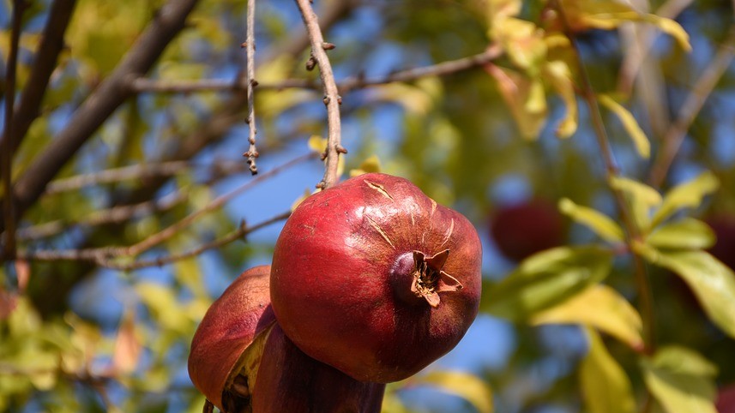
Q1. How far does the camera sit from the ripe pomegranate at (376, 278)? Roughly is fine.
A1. 59 cm

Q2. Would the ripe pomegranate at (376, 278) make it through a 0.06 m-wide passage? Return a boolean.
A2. false

